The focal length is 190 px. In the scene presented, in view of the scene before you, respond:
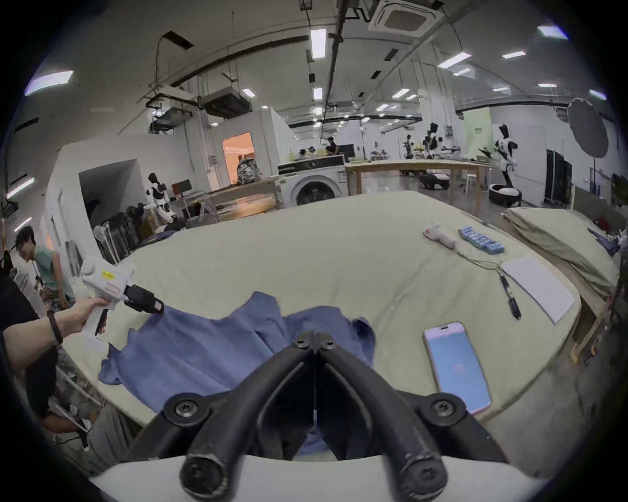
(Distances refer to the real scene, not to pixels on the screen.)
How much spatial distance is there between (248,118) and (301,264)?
686.7 cm

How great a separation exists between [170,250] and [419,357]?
1113mm

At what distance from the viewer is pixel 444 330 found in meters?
0.227

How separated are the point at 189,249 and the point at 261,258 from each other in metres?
0.481

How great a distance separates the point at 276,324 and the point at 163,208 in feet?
14.134

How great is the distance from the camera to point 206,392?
19.0cm

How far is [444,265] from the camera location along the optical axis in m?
0.369

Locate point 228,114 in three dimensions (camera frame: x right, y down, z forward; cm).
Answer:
(-281.8, -451.8, 465.5)

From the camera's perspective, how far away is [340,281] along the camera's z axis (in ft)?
1.323

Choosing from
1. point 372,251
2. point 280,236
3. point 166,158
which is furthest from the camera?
point 166,158

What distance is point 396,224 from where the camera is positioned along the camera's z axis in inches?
24.74

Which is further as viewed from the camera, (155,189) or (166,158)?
(166,158)

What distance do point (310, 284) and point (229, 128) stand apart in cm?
716.5

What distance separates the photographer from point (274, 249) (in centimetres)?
61.5

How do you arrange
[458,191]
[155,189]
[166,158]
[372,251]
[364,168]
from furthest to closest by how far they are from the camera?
[166,158], [458,191], [155,189], [364,168], [372,251]

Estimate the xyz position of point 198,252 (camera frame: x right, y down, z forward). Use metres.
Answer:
(-0.504, 0.004, 0.716)

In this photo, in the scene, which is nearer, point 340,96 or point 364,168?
point 364,168

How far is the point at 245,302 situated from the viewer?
390 millimetres

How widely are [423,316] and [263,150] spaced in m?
6.755

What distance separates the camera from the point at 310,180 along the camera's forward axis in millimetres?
1537

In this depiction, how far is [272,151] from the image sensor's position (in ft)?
18.701

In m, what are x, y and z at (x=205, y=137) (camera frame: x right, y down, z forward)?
(-3.755, -3.936, 4.930)

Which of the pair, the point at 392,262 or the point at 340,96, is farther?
the point at 340,96
